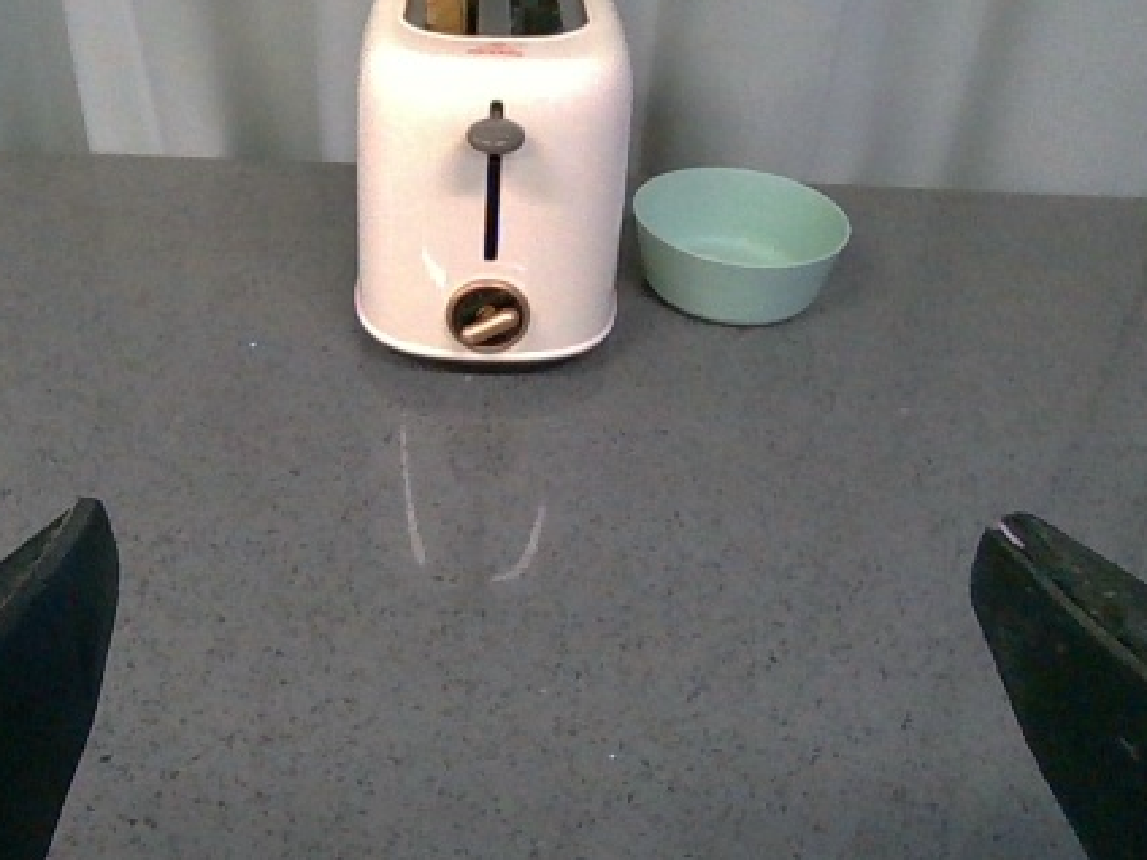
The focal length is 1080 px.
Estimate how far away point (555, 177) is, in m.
0.481
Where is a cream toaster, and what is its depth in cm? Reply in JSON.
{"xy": [490, 128], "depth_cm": 45.2}
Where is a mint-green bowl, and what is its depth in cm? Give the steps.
Location: (756, 274)
Endpoints: (639, 246), (845, 246)
Size in the image = 845 - 639 = 206 px
Physical size ≈ 11.6 cm
Depth = focal length × physical size / size in the image = 1080 × 11.6 / 206 = 60.8 cm
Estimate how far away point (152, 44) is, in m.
0.714
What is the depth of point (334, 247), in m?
0.670
